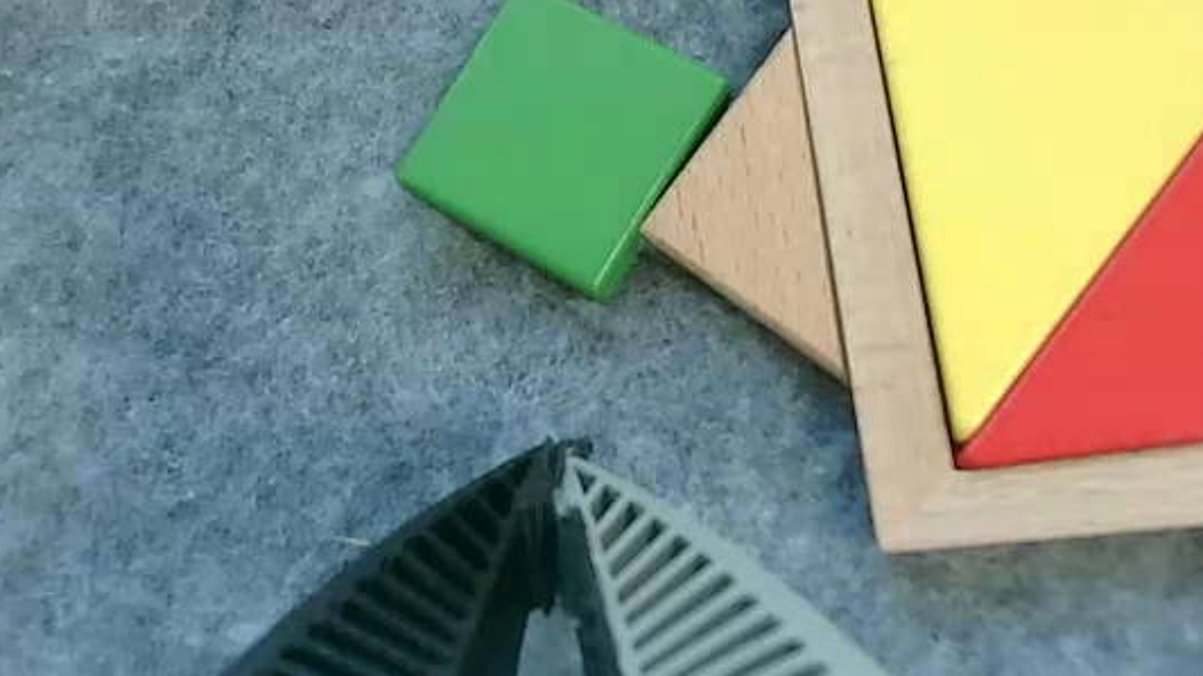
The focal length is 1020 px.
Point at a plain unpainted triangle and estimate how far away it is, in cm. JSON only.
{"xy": [742, 220], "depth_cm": 13.8}
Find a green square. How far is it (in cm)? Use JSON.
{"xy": [570, 116], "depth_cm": 14.5}
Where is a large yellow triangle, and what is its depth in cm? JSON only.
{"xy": [1068, 26], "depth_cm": 12.9}
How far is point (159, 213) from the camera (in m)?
0.174
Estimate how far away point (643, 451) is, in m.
0.146
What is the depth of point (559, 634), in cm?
14.4
